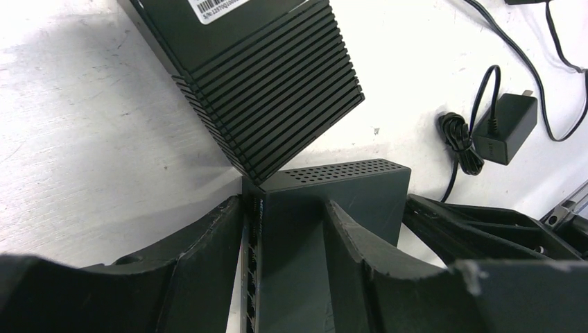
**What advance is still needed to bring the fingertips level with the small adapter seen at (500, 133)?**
Something like 8.8cm.

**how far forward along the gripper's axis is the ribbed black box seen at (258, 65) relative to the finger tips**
1.8cm along the approach axis.

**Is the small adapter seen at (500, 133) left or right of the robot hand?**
Hmm, right.

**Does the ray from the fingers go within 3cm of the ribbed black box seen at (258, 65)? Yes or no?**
No.

